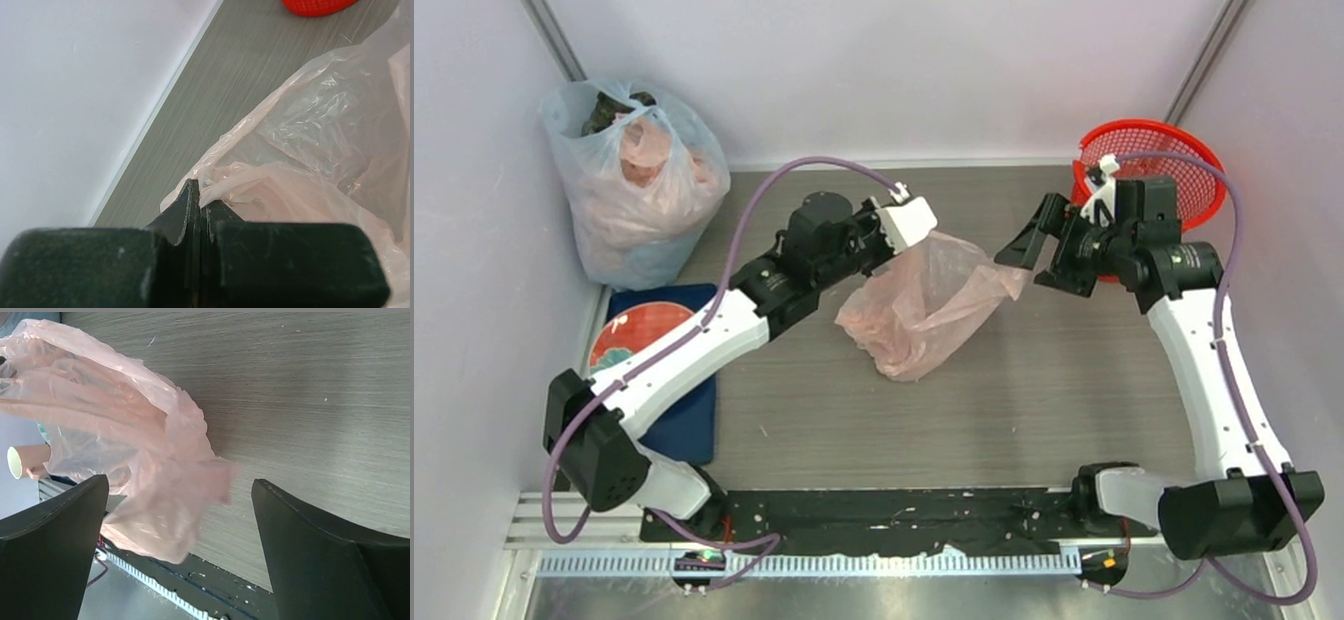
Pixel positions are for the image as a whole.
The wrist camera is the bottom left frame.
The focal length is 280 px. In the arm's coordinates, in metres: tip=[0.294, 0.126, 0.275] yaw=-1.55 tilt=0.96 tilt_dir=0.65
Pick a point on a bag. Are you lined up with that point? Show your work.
Bag: at (162, 478)
Going straight down, the gripper lands at: (313, 440)
Offset right in the picture ~ -0.066 m
Offset up in the picture ~ -0.021 m
Picture right, in the arm's axes = (cos(yaw), sin(yaw)) = (cos(-1.55), sin(-1.55)) = (0.021, -1.000)
Picture up, in the arm's axes = (-sin(yaw), cos(yaw)) = (1.000, 0.021)
Move = offset right * picture right + offset up * picture up = -0.066 * (0.021, -1.000) + (-0.021) * (1.000, 0.021) = (-0.022, 0.066) m
Target = tip + move = (0.294, 0.126) + (-0.022, 0.066) = (0.272, 0.192) m
Distance to move = sqrt((-0.022)**2 + 0.066**2) = 0.070 m
Lined up (within 0.02 m)? 0.070 >= 0.02, so no
